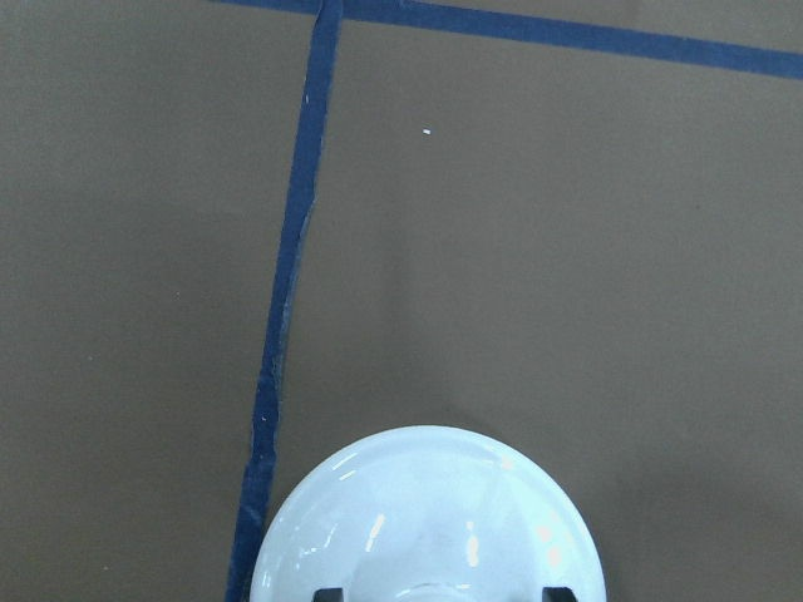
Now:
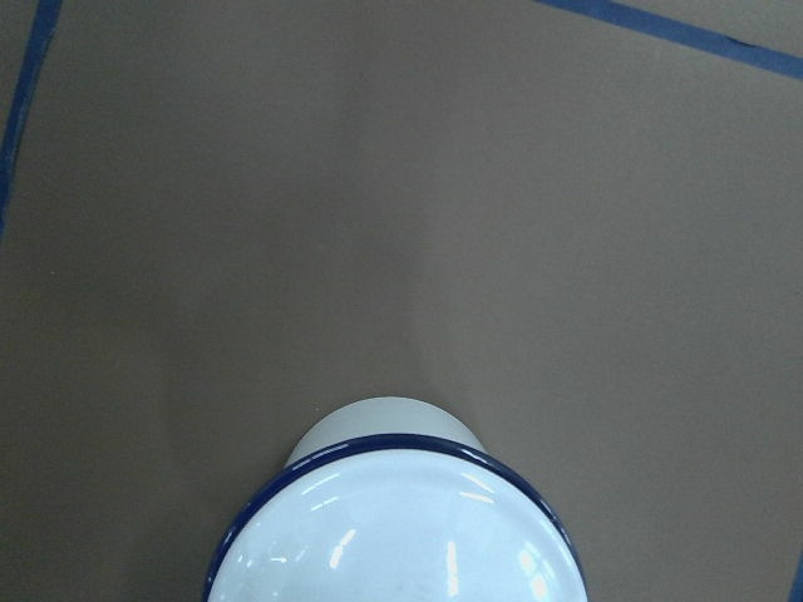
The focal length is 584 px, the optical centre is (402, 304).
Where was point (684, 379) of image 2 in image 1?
out of view
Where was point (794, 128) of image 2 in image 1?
out of view
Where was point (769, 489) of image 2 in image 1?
out of view
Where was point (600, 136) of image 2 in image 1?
out of view
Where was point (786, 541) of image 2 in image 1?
out of view
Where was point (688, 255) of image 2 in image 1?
out of view
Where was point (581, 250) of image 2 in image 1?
out of view
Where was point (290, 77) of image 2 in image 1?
[609, 222]
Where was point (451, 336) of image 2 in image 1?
out of view
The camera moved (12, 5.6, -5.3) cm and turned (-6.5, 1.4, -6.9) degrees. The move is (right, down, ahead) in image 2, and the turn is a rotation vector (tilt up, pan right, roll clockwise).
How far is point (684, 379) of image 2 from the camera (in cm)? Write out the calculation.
In image 1: out of view, so can't triangulate
Depth ≈ 26.4 cm
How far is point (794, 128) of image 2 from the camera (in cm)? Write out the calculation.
In image 1: out of view, so can't triangulate
Depth ≈ 26.4 cm
